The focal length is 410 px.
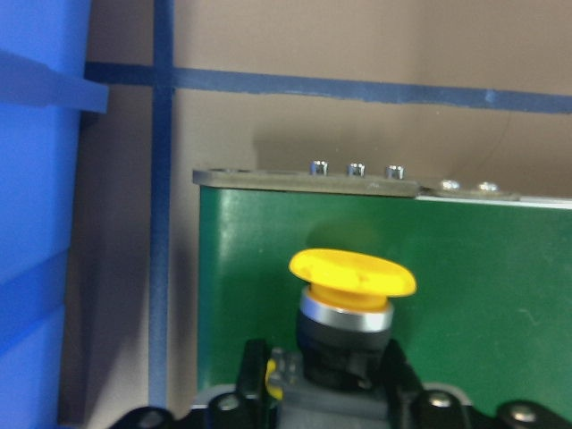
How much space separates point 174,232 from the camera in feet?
0.758

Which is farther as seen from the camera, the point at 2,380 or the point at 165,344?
the point at 165,344

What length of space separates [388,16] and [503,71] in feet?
0.222

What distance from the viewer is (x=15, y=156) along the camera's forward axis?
0.527ft

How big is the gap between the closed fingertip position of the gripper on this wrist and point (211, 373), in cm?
4.4

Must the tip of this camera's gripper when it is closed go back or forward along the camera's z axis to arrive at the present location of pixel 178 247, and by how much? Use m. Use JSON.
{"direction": "forward", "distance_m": 0.072}

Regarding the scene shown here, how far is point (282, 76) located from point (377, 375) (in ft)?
0.502

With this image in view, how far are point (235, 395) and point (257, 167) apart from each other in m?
0.133

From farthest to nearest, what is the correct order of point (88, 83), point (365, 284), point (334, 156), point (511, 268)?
point (334, 156) → point (88, 83) → point (511, 268) → point (365, 284)

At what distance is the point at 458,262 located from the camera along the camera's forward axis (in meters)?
0.162

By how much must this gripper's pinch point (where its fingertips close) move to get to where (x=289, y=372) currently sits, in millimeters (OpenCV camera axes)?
(-12, -9, -31)

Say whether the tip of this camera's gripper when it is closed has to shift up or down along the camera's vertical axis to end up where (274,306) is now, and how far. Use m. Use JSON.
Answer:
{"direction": "up", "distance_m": 0.022}

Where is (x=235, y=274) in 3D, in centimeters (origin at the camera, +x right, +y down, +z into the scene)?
(-2.1, 2.3, 16.1)

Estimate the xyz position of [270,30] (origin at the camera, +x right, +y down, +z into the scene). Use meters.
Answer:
(-0.009, -0.095, 0.212)

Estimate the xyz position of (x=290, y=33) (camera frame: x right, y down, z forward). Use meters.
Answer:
(0.001, -0.093, 0.212)

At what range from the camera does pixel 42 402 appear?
221 millimetres

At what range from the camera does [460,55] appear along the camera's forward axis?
21.6 cm

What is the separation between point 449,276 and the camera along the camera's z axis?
0.535 ft

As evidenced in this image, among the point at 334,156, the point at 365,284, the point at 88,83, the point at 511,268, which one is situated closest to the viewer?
the point at 365,284

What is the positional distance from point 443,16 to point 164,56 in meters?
0.145

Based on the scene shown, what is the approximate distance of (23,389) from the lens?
0.197m

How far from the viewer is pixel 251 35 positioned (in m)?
0.212

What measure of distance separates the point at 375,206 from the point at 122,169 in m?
0.141

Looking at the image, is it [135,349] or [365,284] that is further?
[135,349]

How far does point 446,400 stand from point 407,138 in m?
0.147

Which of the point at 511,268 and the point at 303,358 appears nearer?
the point at 303,358

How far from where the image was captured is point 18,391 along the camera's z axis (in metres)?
0.192
